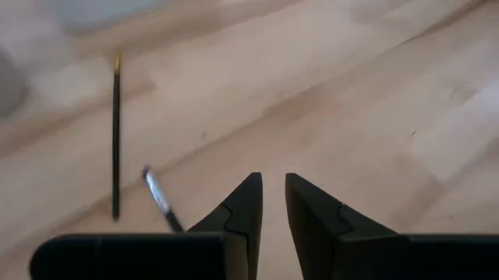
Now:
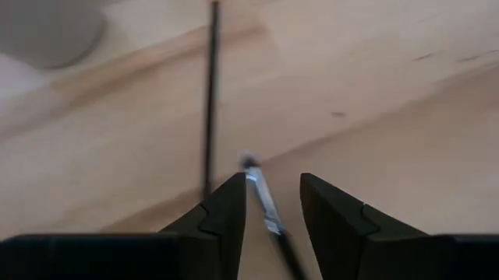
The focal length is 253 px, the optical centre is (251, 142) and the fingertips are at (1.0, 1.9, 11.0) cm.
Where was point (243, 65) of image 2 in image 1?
[141, 110]
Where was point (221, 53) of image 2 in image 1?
[124, 103]
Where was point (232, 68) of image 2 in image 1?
[133, 112]
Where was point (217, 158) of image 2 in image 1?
[123, 173]
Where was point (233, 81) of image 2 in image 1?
[133, 121]
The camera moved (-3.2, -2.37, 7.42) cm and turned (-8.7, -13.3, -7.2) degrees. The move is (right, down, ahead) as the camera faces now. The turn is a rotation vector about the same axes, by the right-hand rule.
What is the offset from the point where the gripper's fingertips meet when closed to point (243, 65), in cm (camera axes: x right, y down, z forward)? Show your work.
Match in image 1: (141, 110)
Lens distortion: small
With the camera's turn undone = (141, 110) rotated by (8.7, 13.3, 7.2) degrees = (210, 64)
Disparity in x = 210 - 243 = -33 px
Pixels from centre = 210 - 251 = -41 px
Depth = (focal length * move right - pixels from centre * move ahead) / disparity = (253 * (-3.2) - (-41) * 7.42) / (-33) = (-809.6 - (-304.22)) / (-33) = -505.38 / (-33) = 15.3 cm
Right of the camera = (x - centre x) * depth / focal length = (243 - 251) * 15.3 / 253 = -0.5 cm
Down from the camera = (y - centre y) * depth / focal length = (65 - 142) * 15.3 / 253 = -4.7 cm
From the fingertips = (right, down, depth) - fingertips = (-0.5, -4.7, 15.3) - (1.0, 1.9, 11.0) = (-1.5, -6.6, 4.3) cm
Would the fingertips close on that exact spot? no
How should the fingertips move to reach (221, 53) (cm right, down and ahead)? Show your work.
Match in image 1: (124, 103)
Lens distortion: small
With the camera's turn undone = (124, 103) rotated by (8.7, 13.3, 7.2) degrees = (195, 56)
Disparity in x = 195 - 221 = -26 px
Pixels from centre = 195 - 251 = -56 px
Depth = (focal length * move right - pixels from centre * move ahead) / disparity = (253 * (-3.2) - (-56) * 7.42) / (-26) = (-809.6 - (-415.52)) / (-26) = -394.08 / (-26) = 15.2 cm
Right of the camera = (x - centre x) * depth / focal length = (221 - 251) * 15.2 / 253 = -1.8 cm
Down from the camera = (y - centre y) * depth / focal length = (53 - 142) * 15.2 / 253 = -5.3 cm
From the fingertips = (right, down, depth) - fingertips = (-1.8, -5.3, 15.2) - (1.0, 1.9, 11.0) = (-2.8, -7.2, 4.2) cm
Would the fingertips close on that exact spot? no
